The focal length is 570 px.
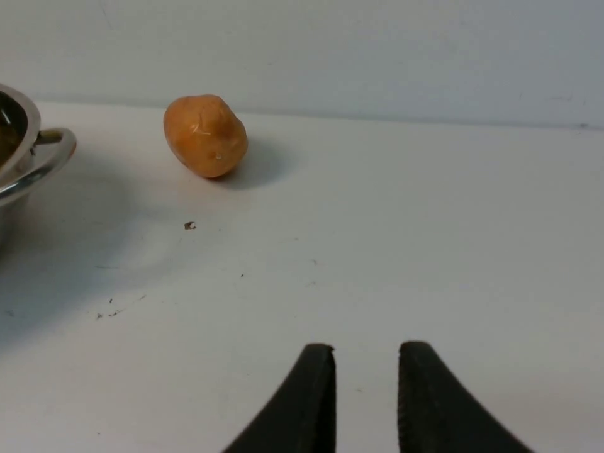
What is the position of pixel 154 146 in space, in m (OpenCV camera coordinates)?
(-0.137, -0.074, 0.551)

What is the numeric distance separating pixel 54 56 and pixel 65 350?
0.395 metres

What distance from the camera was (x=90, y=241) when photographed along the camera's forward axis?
427 millimetres

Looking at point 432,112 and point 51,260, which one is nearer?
point 51,260

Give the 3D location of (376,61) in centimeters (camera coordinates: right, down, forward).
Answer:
(7.4, -16.4, 56.7)

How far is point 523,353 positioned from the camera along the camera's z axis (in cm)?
31.7

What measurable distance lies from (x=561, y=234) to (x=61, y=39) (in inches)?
20.32

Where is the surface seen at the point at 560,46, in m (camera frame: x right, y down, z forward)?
(0.244, -0.170, 0.528)

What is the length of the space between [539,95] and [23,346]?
495 mm

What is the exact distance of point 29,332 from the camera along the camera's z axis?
350 mm

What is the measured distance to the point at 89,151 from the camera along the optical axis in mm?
547

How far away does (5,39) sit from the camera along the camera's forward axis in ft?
2.022

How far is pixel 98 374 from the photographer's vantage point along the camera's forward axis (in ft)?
1.052

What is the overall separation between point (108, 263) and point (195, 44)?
0.280 metres

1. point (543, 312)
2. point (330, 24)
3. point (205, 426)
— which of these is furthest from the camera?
point (330, 24)

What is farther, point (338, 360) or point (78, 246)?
point (78, 246)

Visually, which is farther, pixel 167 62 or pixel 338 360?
pixel 167 62

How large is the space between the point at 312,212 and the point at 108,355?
18.6 centimetres

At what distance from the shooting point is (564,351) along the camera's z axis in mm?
317

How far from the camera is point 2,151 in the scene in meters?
0.399

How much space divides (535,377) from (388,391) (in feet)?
0.268

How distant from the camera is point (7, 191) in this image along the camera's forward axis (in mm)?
332

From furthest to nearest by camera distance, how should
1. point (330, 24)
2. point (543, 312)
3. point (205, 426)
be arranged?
1. point (330, 24)
2. point (543, 312)
3. point (205, 426)
